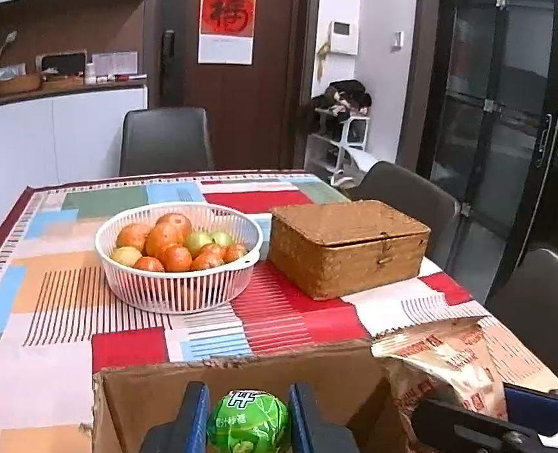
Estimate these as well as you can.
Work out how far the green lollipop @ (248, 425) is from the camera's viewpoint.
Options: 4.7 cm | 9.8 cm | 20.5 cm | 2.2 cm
9.8 cm
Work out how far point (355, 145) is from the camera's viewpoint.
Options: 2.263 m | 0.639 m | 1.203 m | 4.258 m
2.263 m
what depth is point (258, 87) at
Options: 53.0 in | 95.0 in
95.0 in
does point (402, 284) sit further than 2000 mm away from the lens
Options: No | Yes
No
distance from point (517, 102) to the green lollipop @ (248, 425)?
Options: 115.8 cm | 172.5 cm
172.5 cm
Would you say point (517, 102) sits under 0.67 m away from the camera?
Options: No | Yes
No
